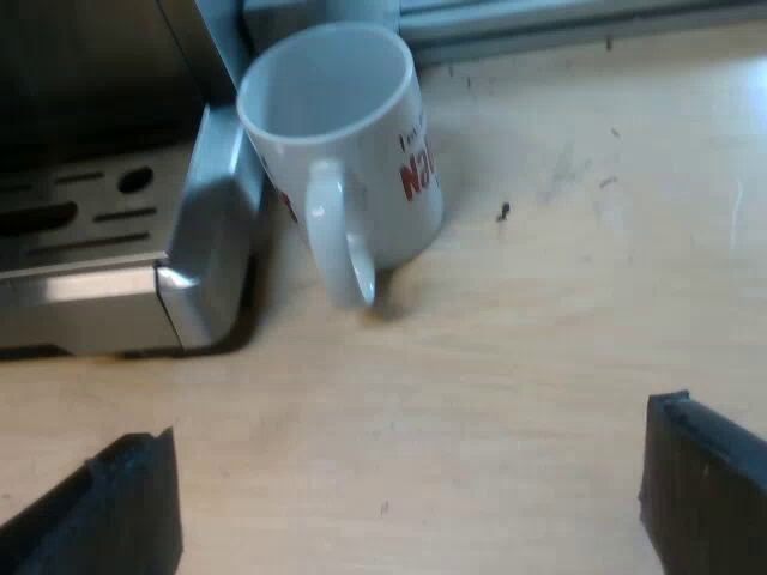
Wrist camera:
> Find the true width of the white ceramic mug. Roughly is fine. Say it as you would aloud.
seventy-seven millimetres
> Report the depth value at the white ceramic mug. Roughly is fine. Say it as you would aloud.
three hundred ten millimetres
